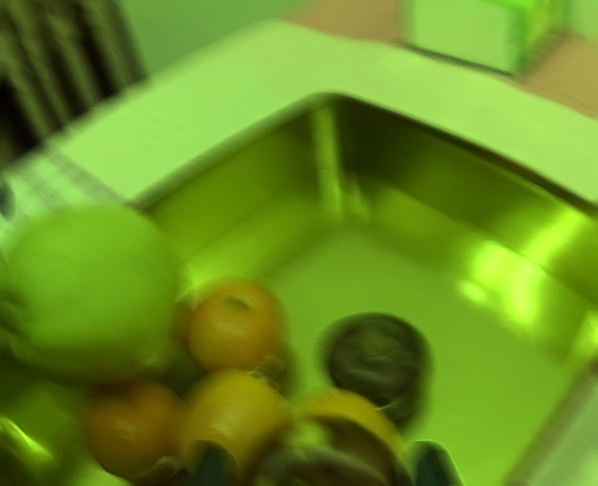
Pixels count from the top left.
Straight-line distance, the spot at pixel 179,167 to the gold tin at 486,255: 19.3 cm.
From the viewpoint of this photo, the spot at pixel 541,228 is 19.7 cm away.
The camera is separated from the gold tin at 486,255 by 22.2 cm.
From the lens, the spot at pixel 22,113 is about 95.9 cm away.
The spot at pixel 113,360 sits 15.1 cm from the camera.
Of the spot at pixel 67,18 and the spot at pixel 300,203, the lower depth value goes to the spot at pixel 300,203.
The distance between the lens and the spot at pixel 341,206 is 25.9 cm.
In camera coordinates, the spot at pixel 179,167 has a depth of 31.4 cm.
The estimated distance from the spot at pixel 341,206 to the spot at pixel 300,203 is 2.2 cm.
